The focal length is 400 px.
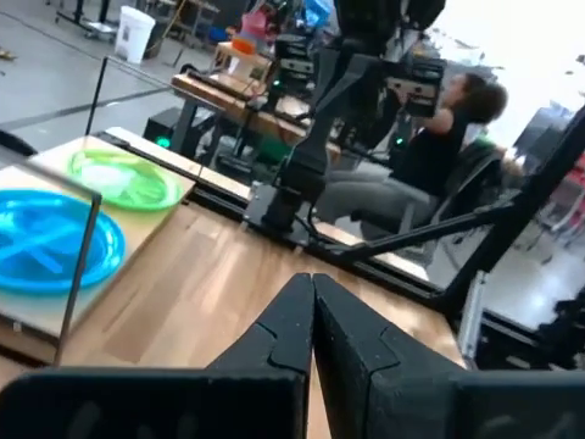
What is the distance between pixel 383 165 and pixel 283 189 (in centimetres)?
129.0

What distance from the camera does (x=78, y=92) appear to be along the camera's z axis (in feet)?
11.114

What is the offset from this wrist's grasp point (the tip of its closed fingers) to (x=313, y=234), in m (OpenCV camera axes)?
(0.033, 0.009, 0.631)

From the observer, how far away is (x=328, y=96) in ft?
1.238

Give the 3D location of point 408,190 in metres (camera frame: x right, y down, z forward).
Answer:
(0.575, -0.142, 1.982)

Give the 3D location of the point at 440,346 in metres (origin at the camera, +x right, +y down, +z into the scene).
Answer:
(0.243, 0.209, 0.653)

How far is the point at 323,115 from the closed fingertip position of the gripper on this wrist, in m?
0.292

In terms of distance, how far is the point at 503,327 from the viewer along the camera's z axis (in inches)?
30.82

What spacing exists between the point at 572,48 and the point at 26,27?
599.7 cm

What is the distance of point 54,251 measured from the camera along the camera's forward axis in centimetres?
38.4

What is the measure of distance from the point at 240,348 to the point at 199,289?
0.470 metres

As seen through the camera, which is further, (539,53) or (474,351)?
(539,53)

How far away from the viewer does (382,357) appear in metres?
0.062

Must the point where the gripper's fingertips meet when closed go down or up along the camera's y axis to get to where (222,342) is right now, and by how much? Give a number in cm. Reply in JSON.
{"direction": "down", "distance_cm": 12.2}

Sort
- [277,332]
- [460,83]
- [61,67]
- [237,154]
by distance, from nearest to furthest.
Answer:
[277,332] < [460,83] < [237,154] < [61,67]

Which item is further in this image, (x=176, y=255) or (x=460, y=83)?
(x=460, y=83)

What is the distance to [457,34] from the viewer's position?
4.374m

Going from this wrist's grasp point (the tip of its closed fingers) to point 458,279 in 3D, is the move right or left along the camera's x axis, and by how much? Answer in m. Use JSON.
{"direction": "right", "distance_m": 0.300}

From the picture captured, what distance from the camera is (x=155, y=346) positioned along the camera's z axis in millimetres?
406

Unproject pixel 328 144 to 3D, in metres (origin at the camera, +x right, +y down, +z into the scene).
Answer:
(0.062, -0.131, 0.695)

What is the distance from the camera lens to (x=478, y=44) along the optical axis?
436.8 cm

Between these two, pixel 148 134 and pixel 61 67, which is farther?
pixel 61 67

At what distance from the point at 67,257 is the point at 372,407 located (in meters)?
0.403

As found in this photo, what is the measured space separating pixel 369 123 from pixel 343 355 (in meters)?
0.380

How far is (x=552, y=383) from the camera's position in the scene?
0.117 ft

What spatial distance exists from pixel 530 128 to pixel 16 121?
493.8 cm

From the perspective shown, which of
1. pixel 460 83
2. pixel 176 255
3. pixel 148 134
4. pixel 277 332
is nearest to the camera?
pixel 277 332
